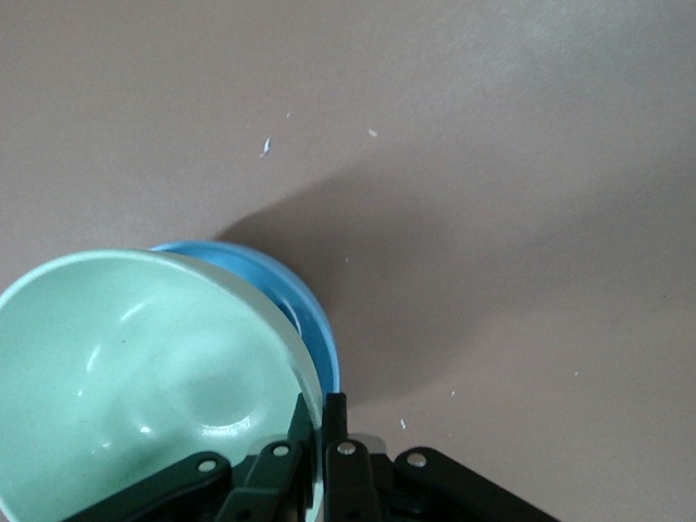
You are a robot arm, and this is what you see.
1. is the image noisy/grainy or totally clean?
A bit grainy
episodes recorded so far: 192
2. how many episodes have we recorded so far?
192 episodes
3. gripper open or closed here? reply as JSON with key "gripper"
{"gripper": "closed"}
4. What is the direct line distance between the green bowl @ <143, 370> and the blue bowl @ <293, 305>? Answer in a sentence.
The estimated distance from the blue bowl @ <293, 305> to the green bowl @ <143, 370> is 74 millimetres.
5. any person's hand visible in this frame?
No, there's no hand in view.
